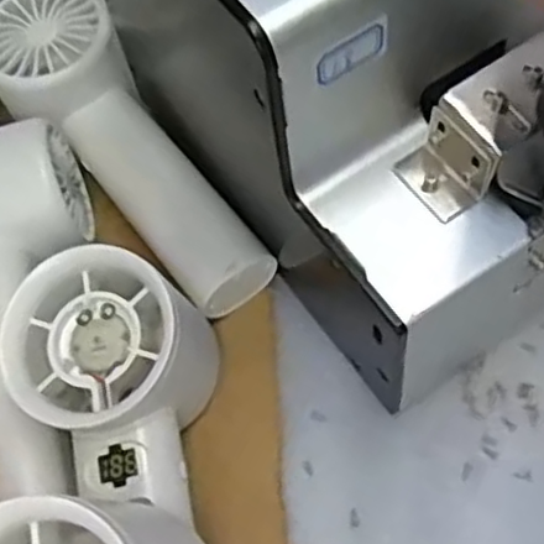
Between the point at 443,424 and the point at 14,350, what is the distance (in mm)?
147

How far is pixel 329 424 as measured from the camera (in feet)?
0.959

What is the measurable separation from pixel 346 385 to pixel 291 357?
0.075ft

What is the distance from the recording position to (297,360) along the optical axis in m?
0.303

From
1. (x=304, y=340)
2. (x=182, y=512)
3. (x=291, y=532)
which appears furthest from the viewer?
(x=304, y=340)

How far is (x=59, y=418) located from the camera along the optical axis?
9.83 inches

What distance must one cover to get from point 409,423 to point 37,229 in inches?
6.02

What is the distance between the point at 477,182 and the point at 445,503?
0.112 m

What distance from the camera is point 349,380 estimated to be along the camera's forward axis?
0.298 m

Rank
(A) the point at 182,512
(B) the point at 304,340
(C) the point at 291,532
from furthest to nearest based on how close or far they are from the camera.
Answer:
(B) the point at 304,340
(C) the point at 291,532
(A) the point at 182,512

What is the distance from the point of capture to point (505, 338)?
0.968 ft

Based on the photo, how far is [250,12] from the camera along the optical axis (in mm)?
194

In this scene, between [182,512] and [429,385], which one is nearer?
[182,512]

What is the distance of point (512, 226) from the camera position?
0.235m

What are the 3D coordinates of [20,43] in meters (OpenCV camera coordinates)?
(-0.100, -0.091, 0.329)

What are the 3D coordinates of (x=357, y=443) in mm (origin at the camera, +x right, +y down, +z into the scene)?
(30, 60, 288)

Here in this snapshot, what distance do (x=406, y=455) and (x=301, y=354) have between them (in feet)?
0.173

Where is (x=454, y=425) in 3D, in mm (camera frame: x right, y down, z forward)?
(64, 54, 286)

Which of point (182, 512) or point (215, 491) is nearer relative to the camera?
point (182, 512)

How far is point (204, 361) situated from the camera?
11.60 inches

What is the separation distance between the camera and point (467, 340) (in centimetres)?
29.6

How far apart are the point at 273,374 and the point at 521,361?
0.295 ft
